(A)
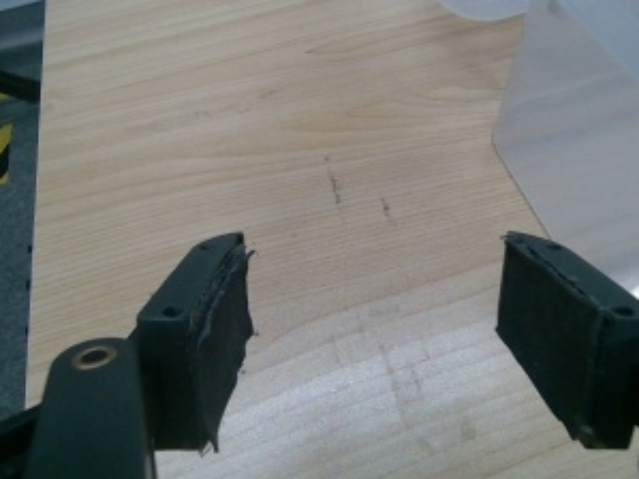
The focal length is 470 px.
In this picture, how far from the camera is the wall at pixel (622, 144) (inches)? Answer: around 5.7 inches
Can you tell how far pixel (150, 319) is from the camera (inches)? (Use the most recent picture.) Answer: around 2.8 inches
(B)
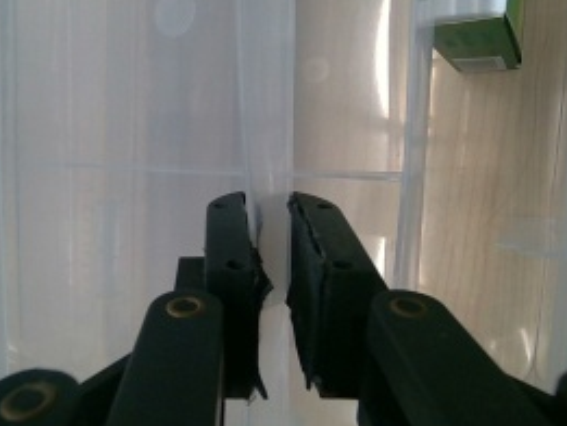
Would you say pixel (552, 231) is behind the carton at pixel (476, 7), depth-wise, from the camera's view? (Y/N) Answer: Y
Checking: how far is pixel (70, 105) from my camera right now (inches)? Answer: around 8.2 inches
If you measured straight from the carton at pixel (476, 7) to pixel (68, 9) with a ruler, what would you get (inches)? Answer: around 6.7 inches
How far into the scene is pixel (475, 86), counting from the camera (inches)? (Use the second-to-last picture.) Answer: around 9.9 inches
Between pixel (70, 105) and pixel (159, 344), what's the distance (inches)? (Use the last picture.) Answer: around 7.1 inches
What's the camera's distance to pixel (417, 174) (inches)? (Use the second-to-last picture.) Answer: around 9.0 inches
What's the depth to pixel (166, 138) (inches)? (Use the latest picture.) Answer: around 7.6 inches
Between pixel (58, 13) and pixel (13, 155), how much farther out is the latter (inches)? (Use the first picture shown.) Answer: around 30.0 inches
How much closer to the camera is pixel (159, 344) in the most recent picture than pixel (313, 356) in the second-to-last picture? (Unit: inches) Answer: 4.9 inches
